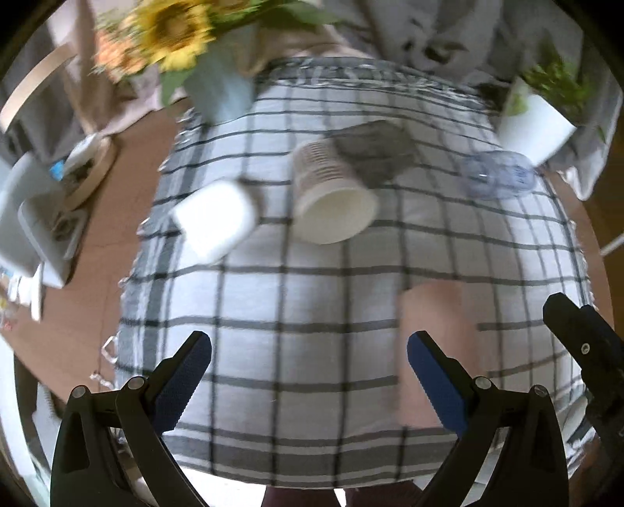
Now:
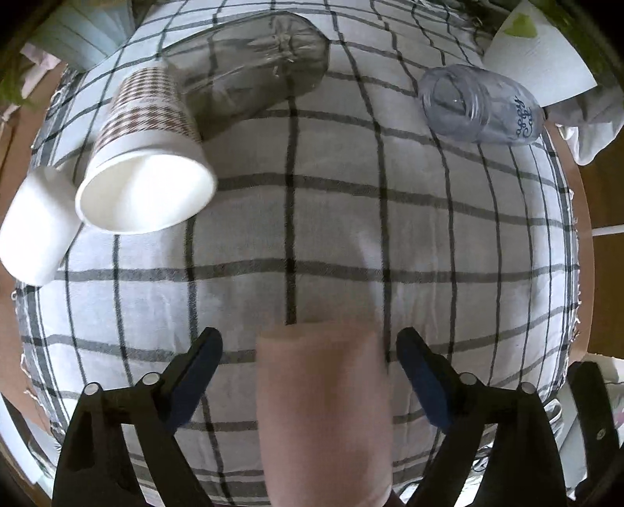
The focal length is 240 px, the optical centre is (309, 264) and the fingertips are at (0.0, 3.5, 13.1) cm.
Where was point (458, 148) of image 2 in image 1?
[486, 205]
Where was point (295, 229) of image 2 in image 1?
[405, 250]
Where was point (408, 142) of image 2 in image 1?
[458, 204]
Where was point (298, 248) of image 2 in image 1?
[408, 260]
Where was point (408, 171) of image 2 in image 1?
[460, 220]
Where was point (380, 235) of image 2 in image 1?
[450, 255]
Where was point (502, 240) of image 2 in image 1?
[520, 259]
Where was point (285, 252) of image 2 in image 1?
[401, 262]
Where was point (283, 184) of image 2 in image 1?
[396, 226]
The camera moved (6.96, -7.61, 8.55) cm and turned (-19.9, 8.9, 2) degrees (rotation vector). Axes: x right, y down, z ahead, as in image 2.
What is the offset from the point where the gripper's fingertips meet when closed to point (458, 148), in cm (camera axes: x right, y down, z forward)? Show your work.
In image 1: (486, 205)
Lens distortion: too large to triangulate
Estimated depth ≈ 15.4 cm
Right of the camera ≈ 12.5 cm
Down from the camera ≈ -9.7 cm
Offset = (right, down, depth) - fingertips = (12.5, -9.7, 15.4) - (0.0, 3.5, 13.1) = (12.5, -13.2, 2.3) cm
Is that point where the fingertips would close? no
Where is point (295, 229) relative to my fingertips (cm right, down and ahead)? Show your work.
In image 1: (405, 250)
Lens distortion: too large to triangulate
Estimated depth ≈ 13.7 cm
Right of the camera = (x - centre x) × depth / focal length = (295 - 309) × 13.7 / 240 = -0.8 cm
Down from the camera = (y - centre y) × depth / focal length = (229 - 264) × 13.7 / 240 = -2.0 cm
Offset = (right, down, depth) - fingertips = (-0.8, -2.0, 13.7) - (0.0, 3.5, 13.1) = (-0.8, -5.5, 0.6) cm
Is that point where the fingertips would close? no
